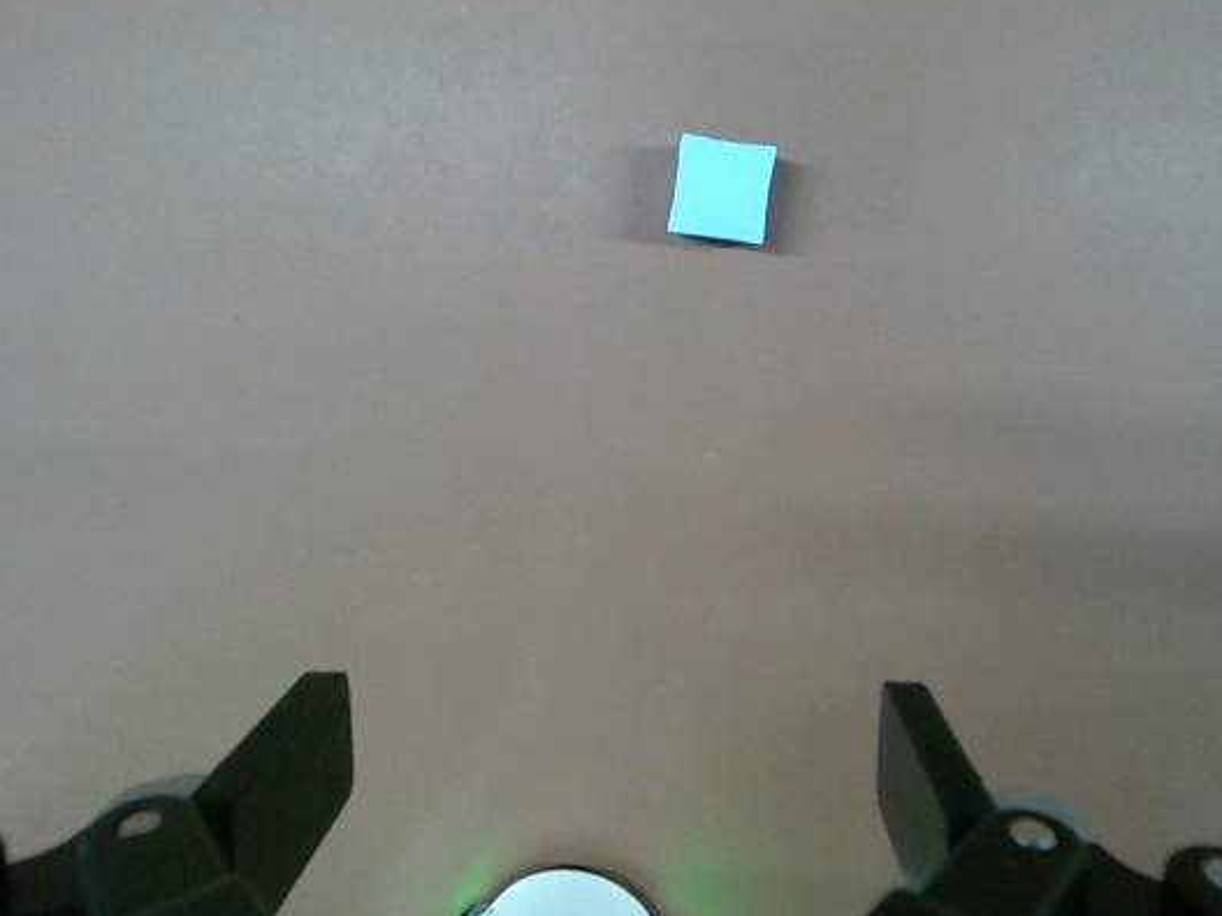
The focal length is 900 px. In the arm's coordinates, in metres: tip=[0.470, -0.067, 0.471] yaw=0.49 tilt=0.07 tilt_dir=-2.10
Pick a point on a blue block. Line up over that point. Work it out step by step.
Blue block: at (724, 175)
Spot straight below the gripper: (698, 397)
Error right in the image ≈ 0.020 m
Error up in the image ≈ 0.144 m
Image right, in the arm's axes = (cos(yaw), sin(yaw)) = (cos(0.49), sin(0.49)) = (0.882, 0.471)
Image up, in the arm's axes = (-sin(yaw), cos(yaw)) = (-0.471, 0.882)
Move = error right × image right + error up × image up = 0.020 × (0.882, 0.471) + 0.144 × (-0.471, 0.882) = (-0.050, 0.136) m
Goal = tip + move = (0.470, -0.067) + (-0.050, 0.136) = (0.420, 0.069) m
Length of the move = √((-0.050)² + 0.136²) = 0.145 m
Already lined up (within 0.02 m)? 0.145 ≥ 0.02, so no
